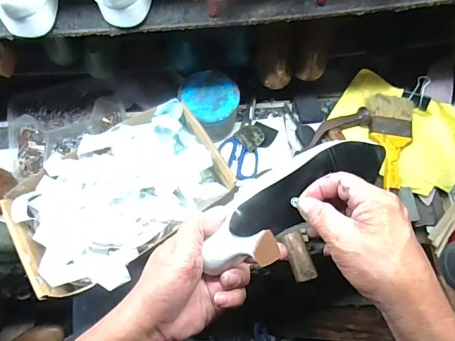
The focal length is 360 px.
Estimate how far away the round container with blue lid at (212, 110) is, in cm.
66.0
